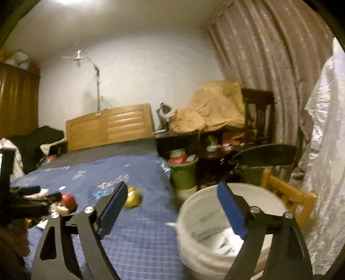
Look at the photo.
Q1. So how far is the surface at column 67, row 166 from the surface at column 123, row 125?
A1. 1.27 m.

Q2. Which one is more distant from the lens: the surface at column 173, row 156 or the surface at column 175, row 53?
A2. The surface at column 175, row 53.

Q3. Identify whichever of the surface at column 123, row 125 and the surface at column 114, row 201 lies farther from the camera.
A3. The surface at column 123, row 125.

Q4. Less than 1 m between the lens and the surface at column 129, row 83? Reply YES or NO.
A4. NO.

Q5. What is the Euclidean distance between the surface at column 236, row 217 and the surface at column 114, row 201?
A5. 0.09 m.

